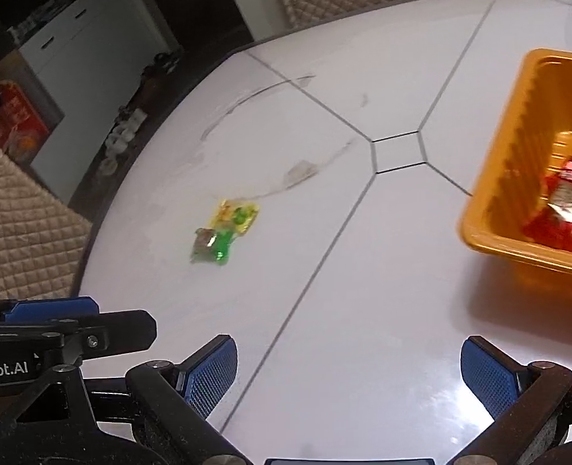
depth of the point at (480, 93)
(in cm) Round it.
38 centimeters
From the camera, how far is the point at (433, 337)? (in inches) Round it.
10 inches
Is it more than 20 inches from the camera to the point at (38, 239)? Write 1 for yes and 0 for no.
1
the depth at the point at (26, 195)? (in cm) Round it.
87 centimeters
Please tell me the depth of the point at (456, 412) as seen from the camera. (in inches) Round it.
8 inches
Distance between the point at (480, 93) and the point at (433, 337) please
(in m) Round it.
0.26 meters
